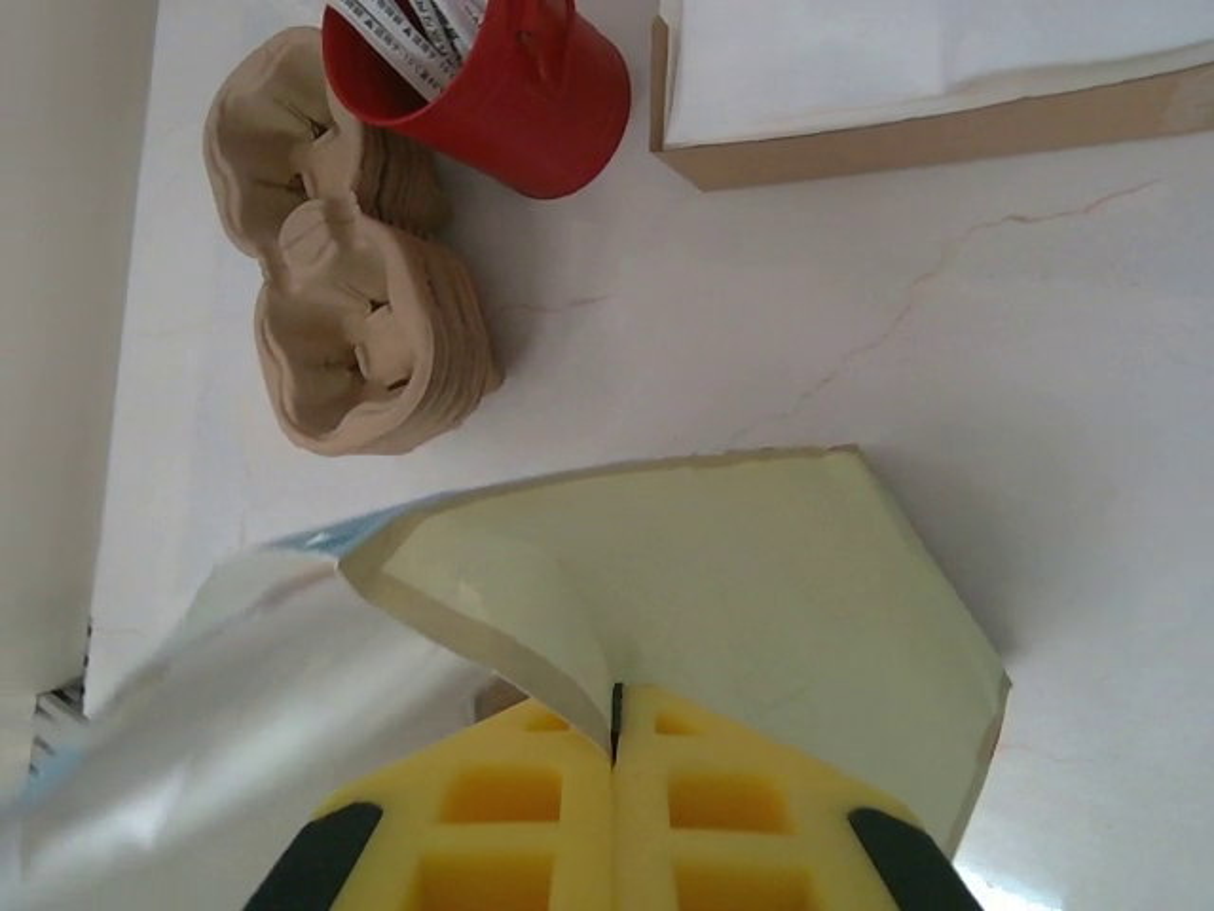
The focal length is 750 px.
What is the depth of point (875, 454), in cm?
32.2
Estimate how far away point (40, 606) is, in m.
0.694
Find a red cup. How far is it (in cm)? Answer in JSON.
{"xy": [497, 86], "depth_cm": 30.6}
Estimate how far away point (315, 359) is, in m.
0.390
